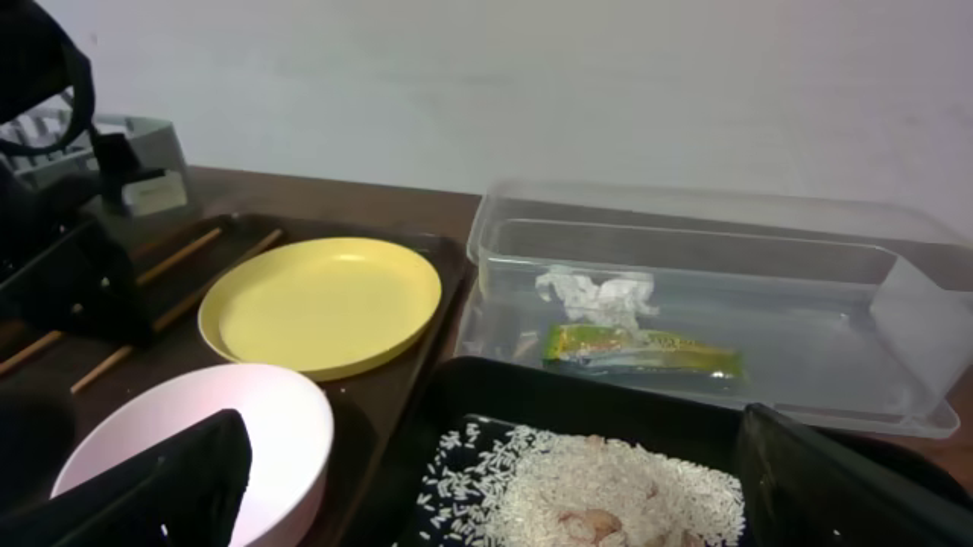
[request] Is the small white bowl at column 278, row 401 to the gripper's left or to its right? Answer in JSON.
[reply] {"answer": "left"}
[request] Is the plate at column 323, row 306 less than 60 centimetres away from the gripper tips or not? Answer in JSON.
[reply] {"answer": true}
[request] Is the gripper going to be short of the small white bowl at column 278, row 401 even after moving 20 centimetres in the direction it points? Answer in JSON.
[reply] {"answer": false}
